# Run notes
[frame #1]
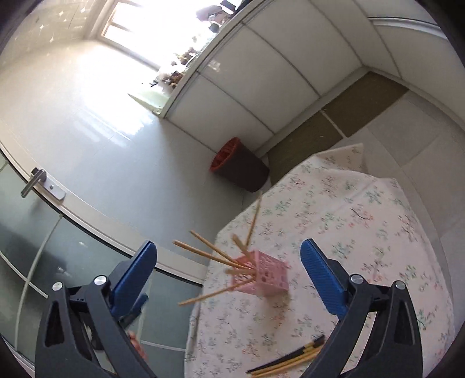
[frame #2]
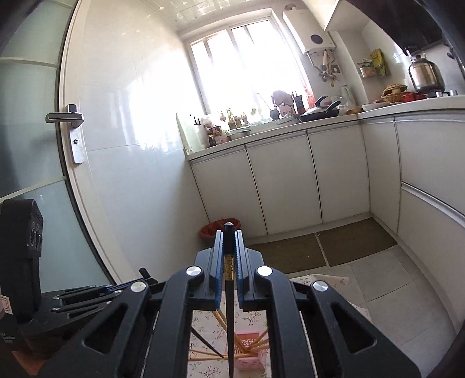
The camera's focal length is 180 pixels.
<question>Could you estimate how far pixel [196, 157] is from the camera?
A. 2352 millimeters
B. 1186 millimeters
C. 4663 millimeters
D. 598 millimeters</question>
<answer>B</answer>
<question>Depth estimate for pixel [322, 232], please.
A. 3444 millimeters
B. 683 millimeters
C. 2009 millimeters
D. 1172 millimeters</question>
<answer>D</answer>
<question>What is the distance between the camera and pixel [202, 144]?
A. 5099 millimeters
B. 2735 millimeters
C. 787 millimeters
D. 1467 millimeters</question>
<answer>D</answer>
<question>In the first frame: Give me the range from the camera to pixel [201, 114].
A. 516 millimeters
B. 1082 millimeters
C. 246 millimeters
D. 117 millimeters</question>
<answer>B</answer>
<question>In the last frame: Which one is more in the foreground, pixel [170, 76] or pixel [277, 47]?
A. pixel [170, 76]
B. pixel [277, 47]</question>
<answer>A</answer>
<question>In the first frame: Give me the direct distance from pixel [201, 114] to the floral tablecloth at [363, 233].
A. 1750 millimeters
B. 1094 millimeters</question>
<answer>B</answer>
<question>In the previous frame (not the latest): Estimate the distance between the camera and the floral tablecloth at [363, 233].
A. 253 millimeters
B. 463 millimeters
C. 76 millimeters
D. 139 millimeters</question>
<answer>A</answer>
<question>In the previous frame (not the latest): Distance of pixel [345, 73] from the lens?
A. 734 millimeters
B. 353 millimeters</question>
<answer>A</answer>
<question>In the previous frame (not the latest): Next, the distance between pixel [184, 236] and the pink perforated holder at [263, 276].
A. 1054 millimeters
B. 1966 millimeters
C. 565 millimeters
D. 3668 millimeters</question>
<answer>C</answer>
